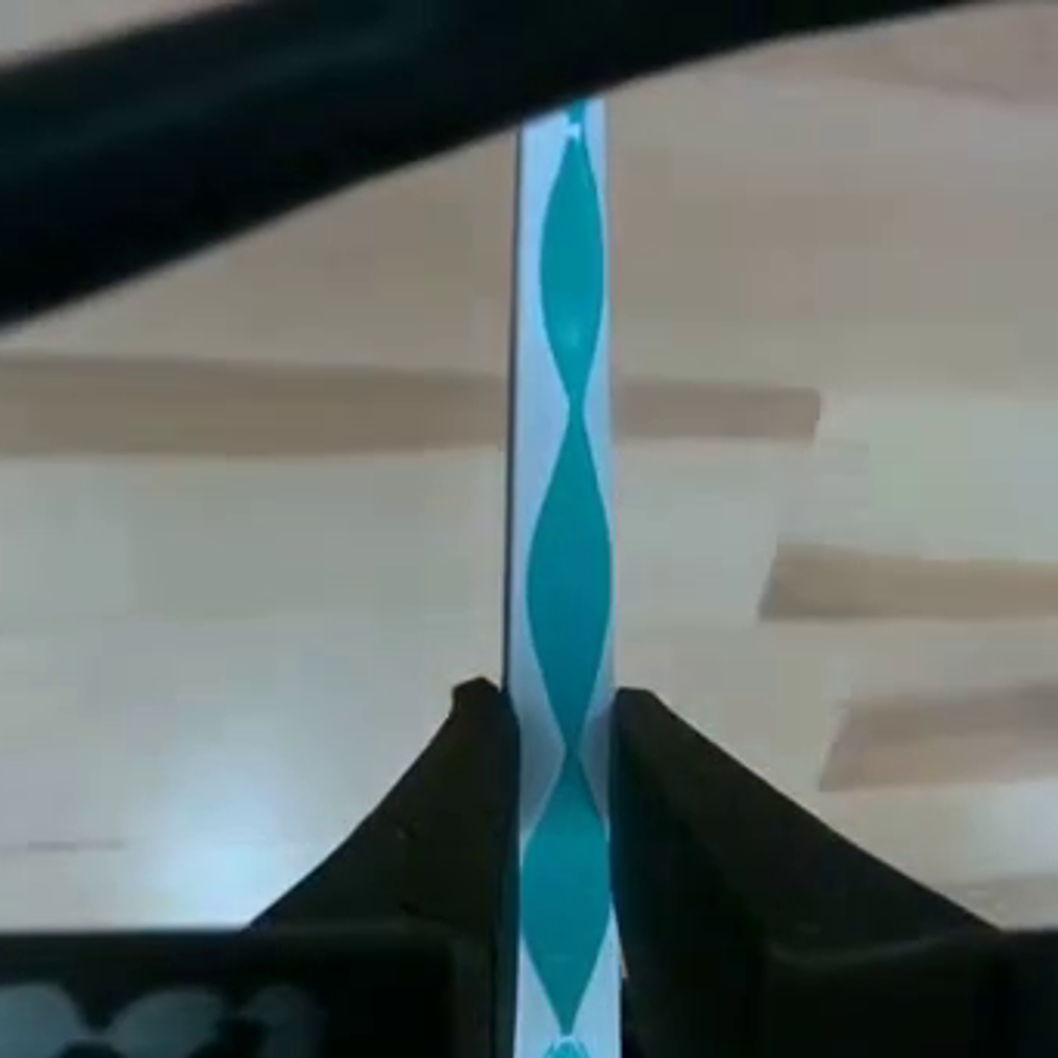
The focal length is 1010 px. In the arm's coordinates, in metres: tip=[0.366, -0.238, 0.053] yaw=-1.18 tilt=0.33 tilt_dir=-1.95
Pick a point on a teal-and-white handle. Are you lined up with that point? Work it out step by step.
Teal-and-white handle: at (561, 465)
Where the gripper would land: (457, 493)
Offset right in the picture ≈ 0.000 m
Offset up in the picture ≈ 0.029 m
Picture right, in the arm's axes = (cos(yaw), sin(yaw)) = (cos(-1.18), sin(-1.18)) = (0.381, -0.925)
Picture up, in the arm's axes = (-sin(yaw), cos(yaw)) = (0.925, 0.381)
Move = offset right × picture right + offset up × picture up = 0.000 × (0.381, -0.925) + 0.029 × (0.925, 0.381) = (0.027, 0.011) m
Target = tip + move = (0.366, -0.238) + (0.027, 0.011) = (0.393, -0.227) m
Distance to move = √(0.027² + 0.011²) = 0.029 m
Lined up (within 0.02 m)? 0.029 ≥ 0.02, so no
